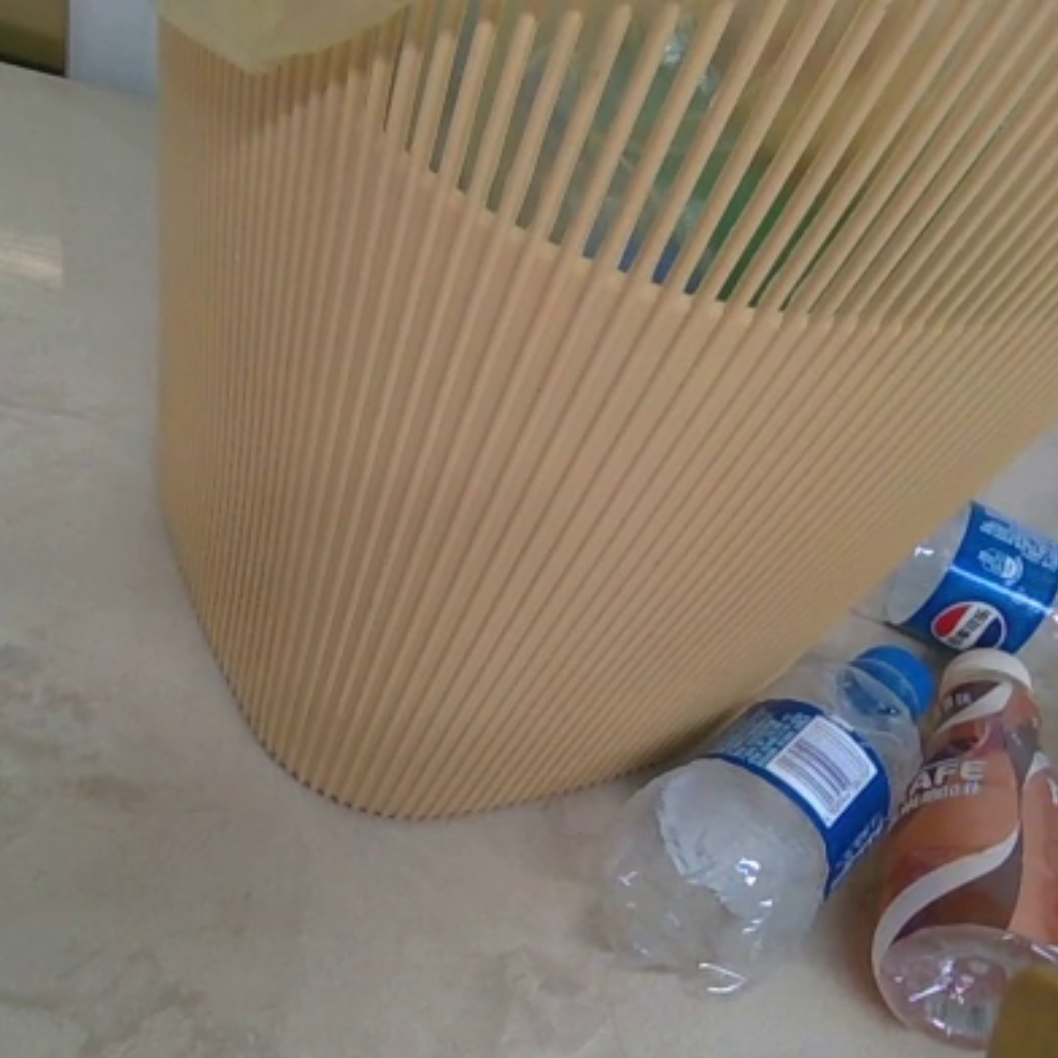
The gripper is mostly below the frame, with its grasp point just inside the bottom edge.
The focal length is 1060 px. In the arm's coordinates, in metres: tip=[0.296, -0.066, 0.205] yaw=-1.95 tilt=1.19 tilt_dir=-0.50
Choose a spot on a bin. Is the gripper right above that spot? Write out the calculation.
Bin: at (600, 330)
Where the gripper would land: below the image
Gap right in the image ≈ 0.023 m
Gap up in the image ≈ 0.117 m
Image right, in the arm's axes = (cos(yaw), sin(yaw)) = (cos(-1.95), sin(-1.95)) = (-0.370, -0.929)
Image up, in the arm's axes = (-sin(yaw), cos(yaw)) = (0.929, -0.370)
Move = gap right * image right + gap up * image up = 0.023 * (-0.370, -0.929) + 0.117 * (0.929, -0.370) = (0.100, -0.065) m
New position = tip + move = (0.296, -0.066) + (0.100, -0.065) = (0.396, -0.131) m
Length of the move = sqrt(0.100^2 + (-0.065)^2) = 0.119 m
Lined up (within 0.02 m)? 0.119 >= 0.02, so no
